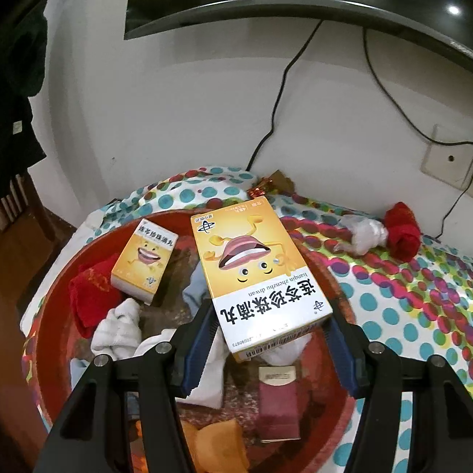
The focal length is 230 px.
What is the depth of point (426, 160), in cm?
27.5
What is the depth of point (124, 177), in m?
0.55
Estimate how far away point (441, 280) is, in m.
0.28
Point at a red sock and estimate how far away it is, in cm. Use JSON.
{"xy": [401, 229], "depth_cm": 27.8}
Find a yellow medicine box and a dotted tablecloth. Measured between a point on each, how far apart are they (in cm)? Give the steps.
Yellow medicine box: at (256, 273), depth: about 10.6 cm
Dotted tablecloth: at (416, 328), depth: about 22.0 cm
Offset in the image plane: about 20.6 cm
Depth offset = 22.0 - 10.6 = 11.4 cm
Distance = sqrt(offset in the image plane^2 + depth offset^2) = sqrt(20.6^2 + 11.4^2) = 23.5 cm
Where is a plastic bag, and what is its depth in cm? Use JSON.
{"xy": [361, 233], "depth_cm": 28.3}
